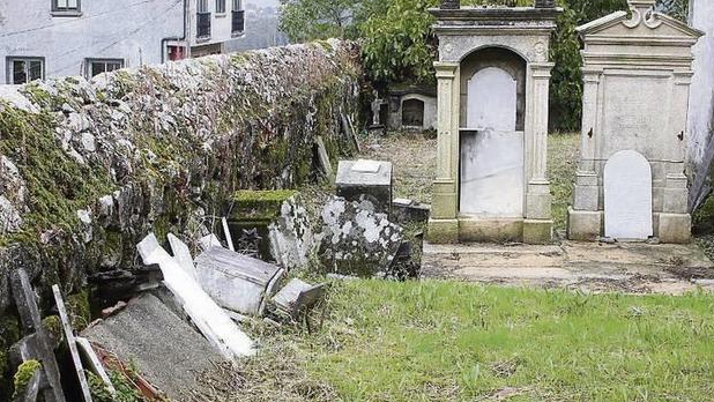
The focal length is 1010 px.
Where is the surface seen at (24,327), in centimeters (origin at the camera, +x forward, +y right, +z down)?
(375, -124, 47)

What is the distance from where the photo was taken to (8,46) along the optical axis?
27809 millimetres

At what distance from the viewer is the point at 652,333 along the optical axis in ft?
20.1

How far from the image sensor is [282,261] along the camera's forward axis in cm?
764

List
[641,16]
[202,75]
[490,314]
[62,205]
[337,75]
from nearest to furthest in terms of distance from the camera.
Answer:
1. [62,205]
2. [490,314]
3. [202,75]
4. [641,16]
5. [337,75]

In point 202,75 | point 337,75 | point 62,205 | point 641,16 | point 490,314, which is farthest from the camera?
point 337,75

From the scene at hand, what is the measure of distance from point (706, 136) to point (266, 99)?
17.5 ft

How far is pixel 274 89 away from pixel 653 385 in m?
6.92

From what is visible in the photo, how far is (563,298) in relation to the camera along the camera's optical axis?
723 centimetres

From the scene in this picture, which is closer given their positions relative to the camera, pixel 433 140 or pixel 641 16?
pixel 641 16

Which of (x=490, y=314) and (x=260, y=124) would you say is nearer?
(x=490, y=314)

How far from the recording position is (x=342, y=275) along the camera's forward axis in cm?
829

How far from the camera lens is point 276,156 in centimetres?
1067

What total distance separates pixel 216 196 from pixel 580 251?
13.9ft

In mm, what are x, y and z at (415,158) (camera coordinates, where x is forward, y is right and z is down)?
(16589, 956, -691)

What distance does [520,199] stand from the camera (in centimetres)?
1071

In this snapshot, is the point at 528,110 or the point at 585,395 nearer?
the point at 585,395

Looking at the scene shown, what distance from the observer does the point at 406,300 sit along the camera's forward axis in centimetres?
694

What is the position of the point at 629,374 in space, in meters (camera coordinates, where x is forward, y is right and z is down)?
(5.32, 1.43, 0.91)

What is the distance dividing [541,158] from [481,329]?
15.1 feet

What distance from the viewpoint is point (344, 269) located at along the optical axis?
842 centimetres

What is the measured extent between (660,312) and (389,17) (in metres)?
14.2

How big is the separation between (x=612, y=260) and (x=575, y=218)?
1000 millimetres
